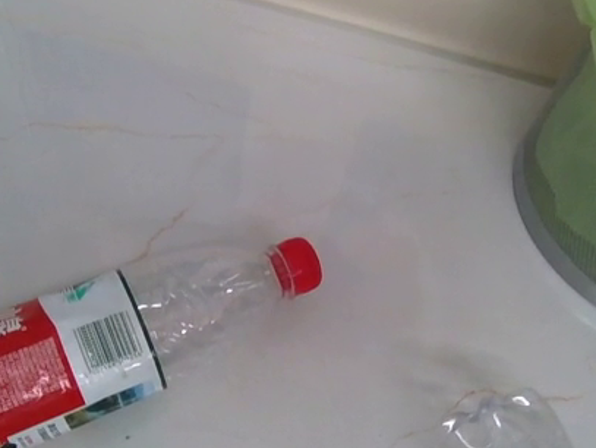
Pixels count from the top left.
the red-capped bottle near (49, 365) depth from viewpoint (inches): 9.9
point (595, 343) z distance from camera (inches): 14.5
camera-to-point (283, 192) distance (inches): 15.6
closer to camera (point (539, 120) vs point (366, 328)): point (366, 328)
